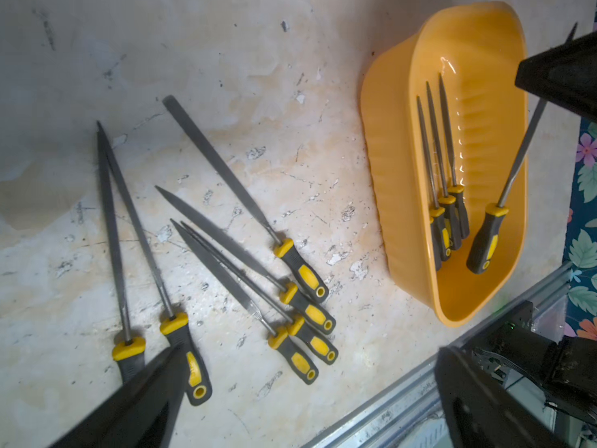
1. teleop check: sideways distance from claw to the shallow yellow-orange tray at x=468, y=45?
Right: 14.6 centimetres
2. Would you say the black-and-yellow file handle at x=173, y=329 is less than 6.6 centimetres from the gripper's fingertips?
No
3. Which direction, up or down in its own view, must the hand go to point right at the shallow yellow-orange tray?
Up
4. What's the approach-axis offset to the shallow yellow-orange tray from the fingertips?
23.9 centimetres
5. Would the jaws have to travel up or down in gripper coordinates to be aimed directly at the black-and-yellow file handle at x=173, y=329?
Down
